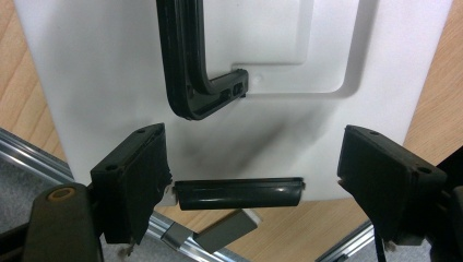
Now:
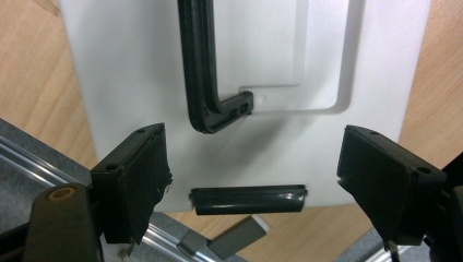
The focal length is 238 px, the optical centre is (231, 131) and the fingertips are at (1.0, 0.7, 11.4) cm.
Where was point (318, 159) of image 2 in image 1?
[318, 150]
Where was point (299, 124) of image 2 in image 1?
[300, 110]
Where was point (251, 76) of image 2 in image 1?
[246, 52]
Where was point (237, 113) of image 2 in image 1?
[229, 95]
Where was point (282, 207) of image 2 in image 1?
[277, 202]
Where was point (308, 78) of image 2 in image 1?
[313, 55]
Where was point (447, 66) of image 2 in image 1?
[462, 47]
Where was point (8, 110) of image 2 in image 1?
out of view
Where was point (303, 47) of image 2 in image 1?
[308, 17]
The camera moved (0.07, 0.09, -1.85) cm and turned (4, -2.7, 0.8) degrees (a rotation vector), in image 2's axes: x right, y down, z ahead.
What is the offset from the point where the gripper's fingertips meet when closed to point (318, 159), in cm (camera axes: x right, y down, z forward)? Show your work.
Match in image 1: (318, 150)
Lens distortion: small
Without the rotation = (318, 150) rotated by (-4, 2.7, -0.8) degrees = (332, 166)
Parallax in x = 332 - 318 = 14 px
Pixels from centre = 332 - 231 = 101 px
Depth = (focal length * move right - pixels from centre * move ahead) / parallax = (238 * 0.07 - 101 * (-1.85)) / 14 = (16.66 - (-186.85)) / 14 = 203.51 / 14 = 14.5 cm
Right of the camera = (x - centre x) * depth / focal length = (318 - 231) * 14.5 / 238 = 5.3 cm
Down from the camera = (y - centre y) * depth / focal length = (159 - 131) * 14.5 / 238 = 1.7 cm
Offset = (right, down, depth) - fingertips = (5.3, 1.7, 14.5) - (1.0, 0.7, 11.4) = (4.3, 1.0, 3.1) cm
Between the fingers? no
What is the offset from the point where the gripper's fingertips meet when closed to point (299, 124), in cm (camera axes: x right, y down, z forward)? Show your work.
Match in image 1: (300, 110)
Lens distortion: small
Without the rotation = (300, 110) rotated by (-4, 2.7, -0.8) degrees = (312, 125)
Parallax in x = 312 - 299 = 13 px
Pixels from centre = 312 - 231 = 81 px
Depth = (focal length * move right - pixels from centre * move ahead) / parallax = (238 * 0.07 - 81 * (-1.85)) / 13 = (16.66 - (-149.85)) / 13 = 166.51 / 13 = 12.8 cm
Right of the camera = (x - centre x) * depth / focal length = (299 - 231) * 12.8 / 238 = 3.7 cm
Down from the camera = (y - centre y) * depth / focal length = (124 - 131) * 12.8 / 238 = -0.4 cm
Offset = (right, down, depth) - fingertips = (3.7, -0.4, 12.8) - (1.0, 0.7, 11.4) = (2.7, -1.1, 1.4) cm
Between the fingers? no
